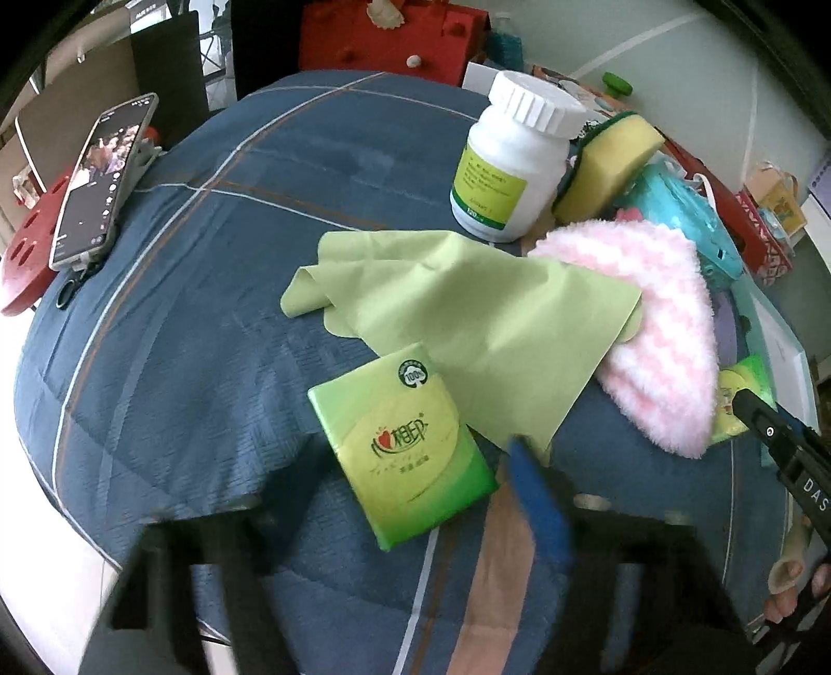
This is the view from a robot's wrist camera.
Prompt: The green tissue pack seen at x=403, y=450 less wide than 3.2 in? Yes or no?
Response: yes

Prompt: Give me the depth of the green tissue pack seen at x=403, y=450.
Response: Its depth is about 4.1 in.

